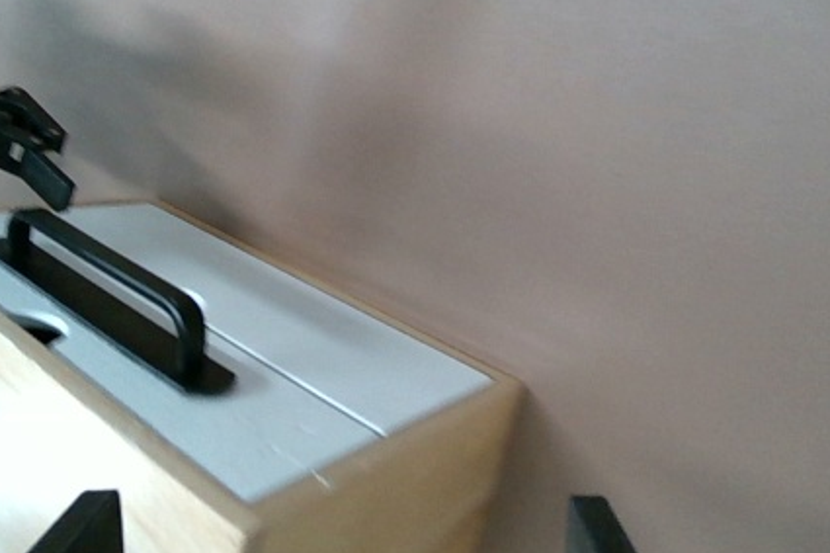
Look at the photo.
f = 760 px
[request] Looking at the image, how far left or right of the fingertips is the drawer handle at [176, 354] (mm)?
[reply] left: 93
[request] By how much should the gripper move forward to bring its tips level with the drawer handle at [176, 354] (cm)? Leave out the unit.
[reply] 19.0
